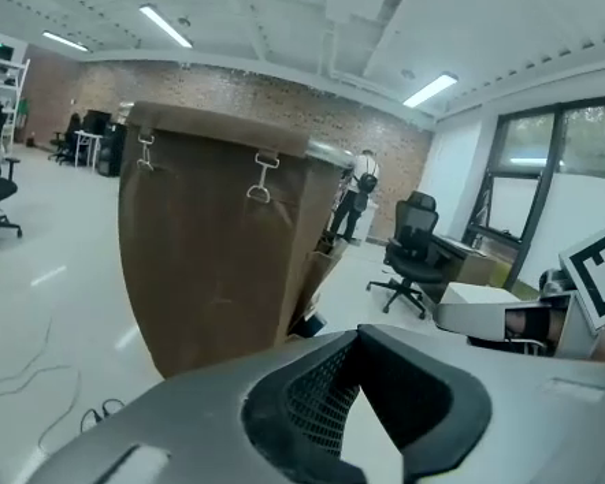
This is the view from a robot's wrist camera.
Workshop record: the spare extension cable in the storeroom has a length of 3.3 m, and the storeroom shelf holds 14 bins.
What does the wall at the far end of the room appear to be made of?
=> The far wall appears to be made of brick.
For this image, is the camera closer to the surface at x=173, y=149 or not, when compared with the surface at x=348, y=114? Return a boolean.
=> True
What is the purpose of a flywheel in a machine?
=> A flywheel stores rotational energy and helps to keep the speed of a machine steady.
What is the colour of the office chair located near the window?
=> The office chair near the window is black.
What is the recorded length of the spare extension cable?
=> 3.3 m
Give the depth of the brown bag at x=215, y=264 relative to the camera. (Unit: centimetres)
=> 32.7 centimetres
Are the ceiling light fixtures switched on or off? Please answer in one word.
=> On
